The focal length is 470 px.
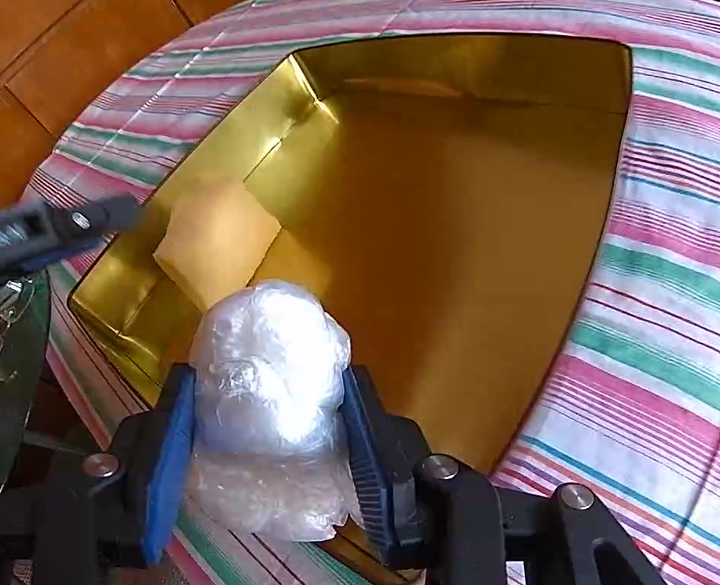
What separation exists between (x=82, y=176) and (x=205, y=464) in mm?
547

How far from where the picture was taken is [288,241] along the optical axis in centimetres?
29.6

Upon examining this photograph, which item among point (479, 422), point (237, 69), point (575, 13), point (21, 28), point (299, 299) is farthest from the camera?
point (21, 28)

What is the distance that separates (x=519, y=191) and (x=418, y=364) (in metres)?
0.112

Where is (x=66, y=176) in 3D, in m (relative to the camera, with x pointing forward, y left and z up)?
(0.542, 0.401, 0.158)

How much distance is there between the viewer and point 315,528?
0.369ft

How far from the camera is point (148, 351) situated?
287 millimetres

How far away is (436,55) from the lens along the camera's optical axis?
0.294 metres

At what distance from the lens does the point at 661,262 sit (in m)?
0.191

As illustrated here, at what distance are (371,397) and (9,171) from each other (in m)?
0.854

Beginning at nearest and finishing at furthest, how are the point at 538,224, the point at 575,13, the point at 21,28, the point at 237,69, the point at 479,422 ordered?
the point at 479,422 → the point at 538,224 → the point at 575,13 → the point at 237,69 → the point at 21,28

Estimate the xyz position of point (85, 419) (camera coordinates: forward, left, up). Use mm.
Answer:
(295, 198, -100)

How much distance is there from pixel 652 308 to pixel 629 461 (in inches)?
2.70

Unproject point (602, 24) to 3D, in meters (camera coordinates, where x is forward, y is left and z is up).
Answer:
(0.296, -0.209, 0.203)

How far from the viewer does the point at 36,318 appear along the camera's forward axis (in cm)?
38.2

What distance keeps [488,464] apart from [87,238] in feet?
0.644

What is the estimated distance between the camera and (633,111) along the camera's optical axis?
0.242 metres

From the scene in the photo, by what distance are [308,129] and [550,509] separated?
341 mm

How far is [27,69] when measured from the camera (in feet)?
1.986

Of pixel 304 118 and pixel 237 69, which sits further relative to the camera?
pixel 237 69

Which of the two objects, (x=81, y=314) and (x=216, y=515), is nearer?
(x=216, y=515)

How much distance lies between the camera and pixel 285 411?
0.352 ft

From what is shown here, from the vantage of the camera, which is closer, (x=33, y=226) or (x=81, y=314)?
(x=33, y=226)
